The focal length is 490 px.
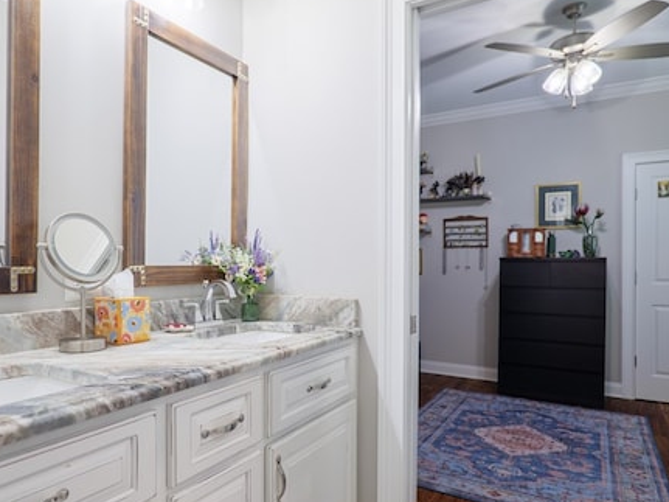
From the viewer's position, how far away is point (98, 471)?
83 centimetres

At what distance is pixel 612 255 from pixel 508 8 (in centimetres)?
245

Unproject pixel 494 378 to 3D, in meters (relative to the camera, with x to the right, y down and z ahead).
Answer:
(1.47, 1.19, 4.76)

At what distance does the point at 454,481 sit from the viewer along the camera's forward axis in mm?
2592

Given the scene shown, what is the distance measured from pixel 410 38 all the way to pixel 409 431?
4.60ft

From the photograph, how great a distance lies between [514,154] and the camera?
15.5 feet

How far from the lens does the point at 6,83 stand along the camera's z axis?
123 cm

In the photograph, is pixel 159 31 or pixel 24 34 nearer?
pixel 24 34

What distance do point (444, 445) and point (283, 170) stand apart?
6.68 ft

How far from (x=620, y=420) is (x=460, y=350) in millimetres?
1452

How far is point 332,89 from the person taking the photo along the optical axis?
6.31 ft

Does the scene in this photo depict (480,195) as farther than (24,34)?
Yes

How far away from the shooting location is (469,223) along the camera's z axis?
4.89m

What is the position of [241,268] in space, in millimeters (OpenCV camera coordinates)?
(-372, 68, 1912)

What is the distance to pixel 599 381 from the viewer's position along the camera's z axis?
3.99 m

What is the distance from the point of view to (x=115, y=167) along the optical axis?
1543 millimetres

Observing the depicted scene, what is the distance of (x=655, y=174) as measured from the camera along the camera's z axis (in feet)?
13.9

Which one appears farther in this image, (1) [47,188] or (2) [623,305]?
(2) [623,305]

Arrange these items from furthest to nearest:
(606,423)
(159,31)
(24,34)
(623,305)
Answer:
(623,305)
(606,423)
(159,31)
(24,34)

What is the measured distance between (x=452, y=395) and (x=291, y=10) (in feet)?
10.7

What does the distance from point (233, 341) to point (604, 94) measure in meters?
4.02

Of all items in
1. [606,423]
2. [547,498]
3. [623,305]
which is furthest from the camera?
[623,305]

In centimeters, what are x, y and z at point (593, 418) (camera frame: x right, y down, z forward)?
(184, 120, 373)
